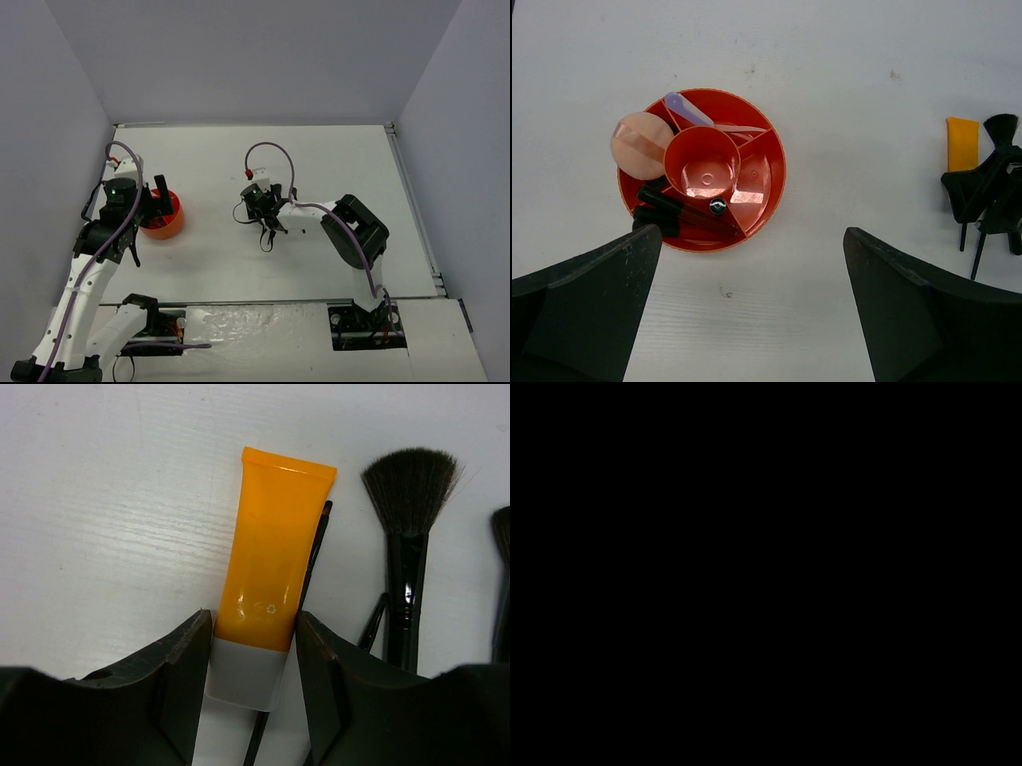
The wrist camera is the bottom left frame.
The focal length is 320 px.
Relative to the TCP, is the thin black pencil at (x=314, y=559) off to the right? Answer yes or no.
yes
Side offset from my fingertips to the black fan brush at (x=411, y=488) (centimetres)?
Probably 7 centimetres to the right.
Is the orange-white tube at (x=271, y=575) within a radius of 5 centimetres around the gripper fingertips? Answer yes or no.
yes
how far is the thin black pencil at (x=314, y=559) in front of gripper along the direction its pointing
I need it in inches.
The thin black pencil at (x=314, y=559): 1 inch.
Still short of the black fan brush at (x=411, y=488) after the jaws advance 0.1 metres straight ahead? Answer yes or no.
no
